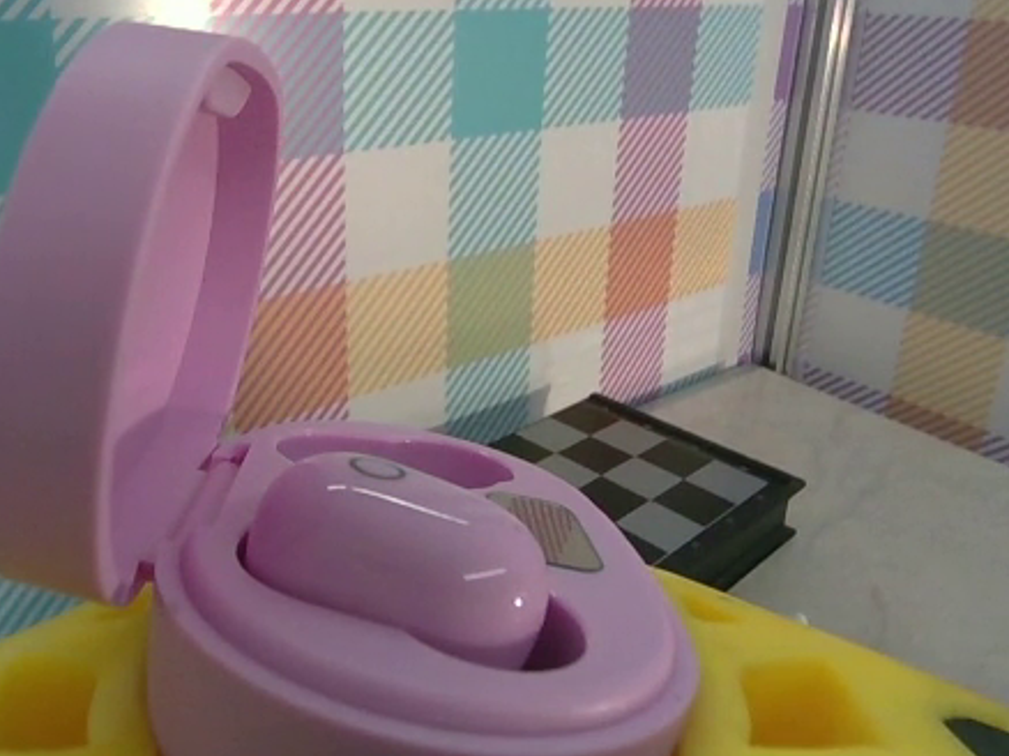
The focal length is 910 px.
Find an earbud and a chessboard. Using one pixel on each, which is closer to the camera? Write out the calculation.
Earbud: pixel (374, 538), depth ~ 5.7 cm
Chessboard: pixel (703, 508), depth ~ 58.2 cm
Compare the depths: 5.7 < 58.2
Closer: earbud
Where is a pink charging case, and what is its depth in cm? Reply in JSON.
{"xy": [452, 653], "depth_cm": 5.4}
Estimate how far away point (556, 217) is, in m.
0.72
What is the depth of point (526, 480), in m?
0.09
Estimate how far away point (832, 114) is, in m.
0.86
